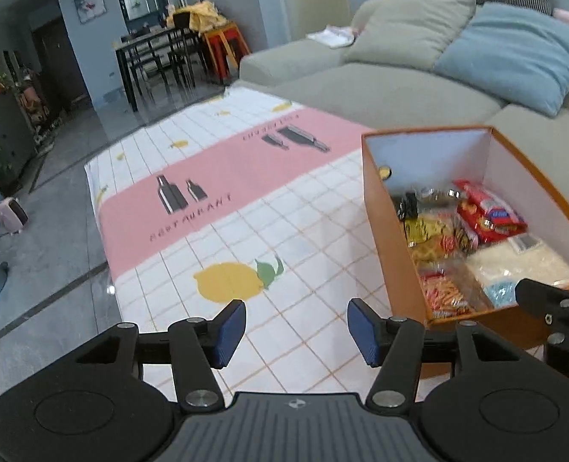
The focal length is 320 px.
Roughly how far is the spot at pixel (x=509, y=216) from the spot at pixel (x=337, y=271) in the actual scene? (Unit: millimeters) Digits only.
240
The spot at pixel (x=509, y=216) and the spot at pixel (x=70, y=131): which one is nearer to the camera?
spot at pixel (x=509, y=216)
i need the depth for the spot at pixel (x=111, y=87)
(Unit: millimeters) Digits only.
3878
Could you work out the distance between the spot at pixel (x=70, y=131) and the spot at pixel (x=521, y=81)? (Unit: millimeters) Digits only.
4256
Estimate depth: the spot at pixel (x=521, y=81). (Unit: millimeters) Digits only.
600
